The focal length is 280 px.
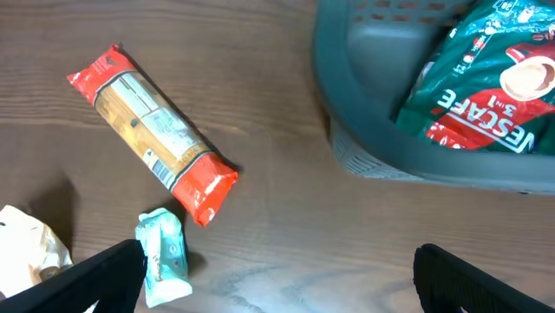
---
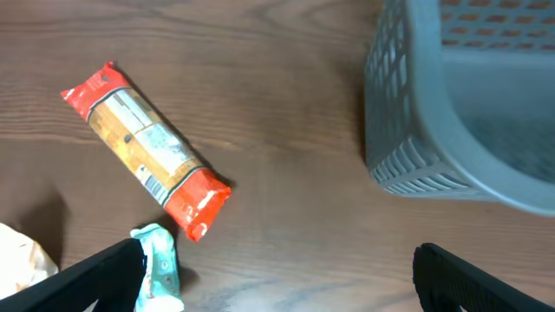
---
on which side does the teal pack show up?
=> Left
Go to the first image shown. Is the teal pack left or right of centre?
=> Right
